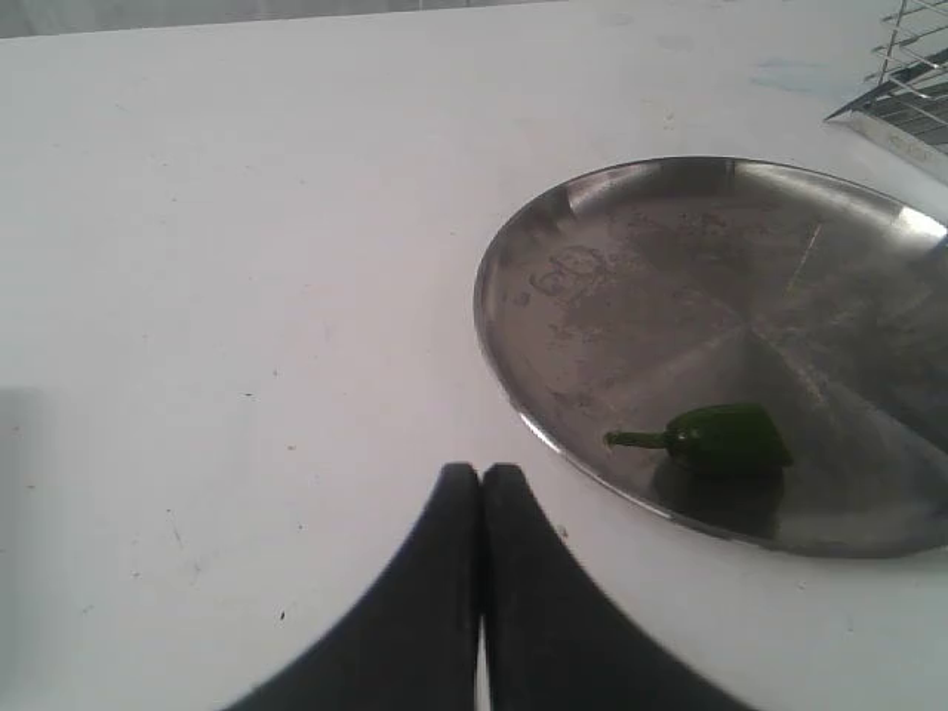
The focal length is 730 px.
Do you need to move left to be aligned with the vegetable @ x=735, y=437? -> Nope
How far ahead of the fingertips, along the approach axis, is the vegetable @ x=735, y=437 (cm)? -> Approx. 13.4 cm
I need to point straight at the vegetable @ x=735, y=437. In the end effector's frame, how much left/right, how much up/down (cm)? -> 9.4 cm right and 6.1 cm down
